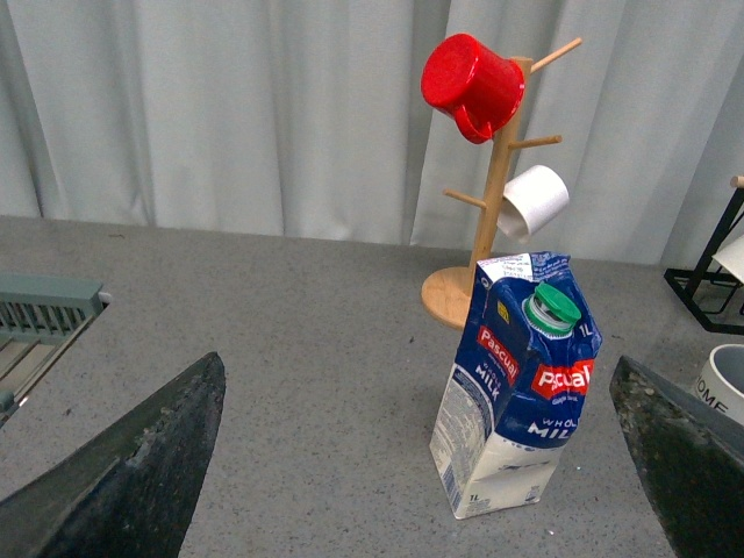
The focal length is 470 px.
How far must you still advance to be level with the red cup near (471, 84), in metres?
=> 0.347 m
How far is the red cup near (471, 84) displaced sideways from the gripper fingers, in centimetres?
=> 7.6 cm to the right
